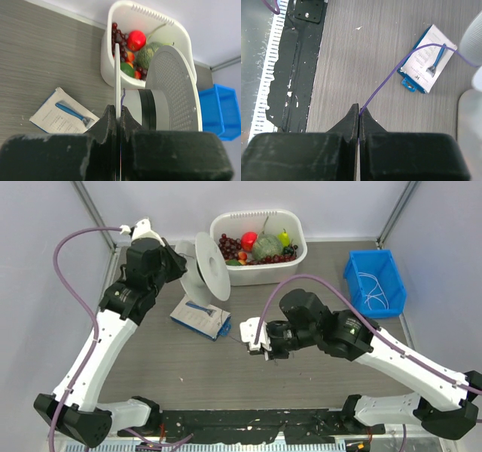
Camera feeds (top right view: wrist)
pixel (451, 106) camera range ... 49.3 centimetres
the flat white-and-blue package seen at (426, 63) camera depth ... 44.3 centimetres
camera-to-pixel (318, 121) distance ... 39.7 centimetres
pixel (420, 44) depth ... 44.3 centimetres
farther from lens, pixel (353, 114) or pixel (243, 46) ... pixel (243, 46)
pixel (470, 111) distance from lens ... 43.5 centimetres
